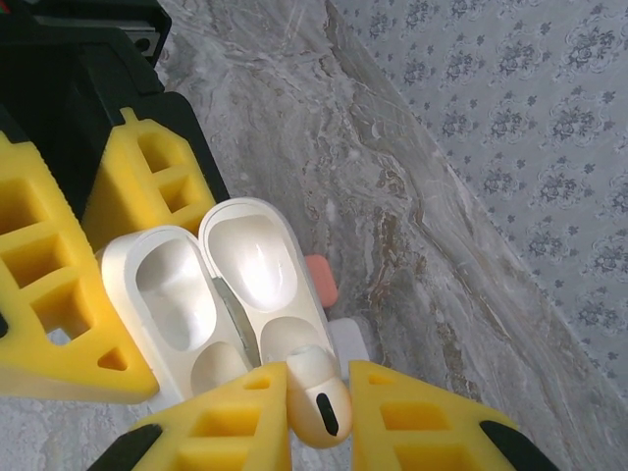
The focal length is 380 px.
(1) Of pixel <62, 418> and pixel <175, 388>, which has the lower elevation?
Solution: Pixel <62, 418>
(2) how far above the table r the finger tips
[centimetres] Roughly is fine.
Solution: 28 centimetres
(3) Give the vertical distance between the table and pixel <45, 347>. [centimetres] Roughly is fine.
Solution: 28 centimetres
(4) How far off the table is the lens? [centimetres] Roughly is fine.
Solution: 37 centimetres
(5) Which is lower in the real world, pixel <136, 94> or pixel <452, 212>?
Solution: Pixel <452, 212>
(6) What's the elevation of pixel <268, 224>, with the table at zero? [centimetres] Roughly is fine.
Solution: 30 centimetres
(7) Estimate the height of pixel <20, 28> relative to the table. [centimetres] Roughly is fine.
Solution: 30 centimetres
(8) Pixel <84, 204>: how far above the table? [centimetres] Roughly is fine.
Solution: 27 centimetres
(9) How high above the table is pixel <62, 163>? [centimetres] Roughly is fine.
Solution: 27 centimetres
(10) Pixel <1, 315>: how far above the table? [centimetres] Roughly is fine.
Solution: 29 centimetres
